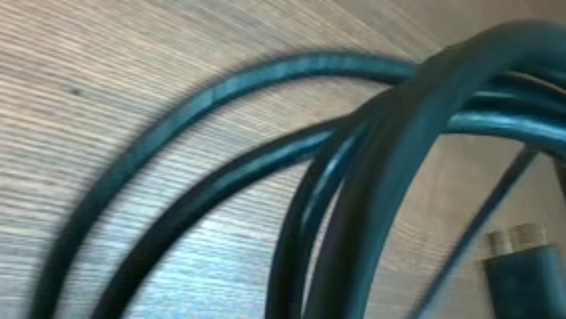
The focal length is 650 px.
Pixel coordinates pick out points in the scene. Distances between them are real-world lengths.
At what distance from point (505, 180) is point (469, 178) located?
0.225 ft

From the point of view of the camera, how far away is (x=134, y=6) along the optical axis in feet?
0.958

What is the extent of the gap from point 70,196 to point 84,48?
61 mm

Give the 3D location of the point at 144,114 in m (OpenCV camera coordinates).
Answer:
(-0.061, -0.019, 0.296)

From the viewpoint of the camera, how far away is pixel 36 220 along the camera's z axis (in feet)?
0.855

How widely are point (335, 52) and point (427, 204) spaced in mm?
158

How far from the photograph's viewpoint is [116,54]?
28.6 centimetres

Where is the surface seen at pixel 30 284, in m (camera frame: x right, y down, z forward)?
(-0.100, 0.050, 0.259)

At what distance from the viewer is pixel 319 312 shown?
0.084 m

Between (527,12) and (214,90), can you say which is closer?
(214,90)

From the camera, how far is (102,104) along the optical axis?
281 mm

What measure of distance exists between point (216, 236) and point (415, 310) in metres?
0.208

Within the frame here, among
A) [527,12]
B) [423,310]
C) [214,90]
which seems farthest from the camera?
[527,12]

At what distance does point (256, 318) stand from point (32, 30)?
0.601 ft

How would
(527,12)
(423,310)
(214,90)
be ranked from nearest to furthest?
(214,90), (423,310), (527,12)

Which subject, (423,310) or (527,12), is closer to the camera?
(423,310)

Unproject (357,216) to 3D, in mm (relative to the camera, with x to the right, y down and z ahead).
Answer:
(10, 8, 86)

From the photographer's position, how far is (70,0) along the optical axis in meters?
0.270

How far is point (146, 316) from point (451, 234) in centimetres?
28.4

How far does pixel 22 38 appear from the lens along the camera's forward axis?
0.256 meters

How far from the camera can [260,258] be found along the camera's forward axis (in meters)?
0.350

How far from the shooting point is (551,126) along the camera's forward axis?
0.391 feet
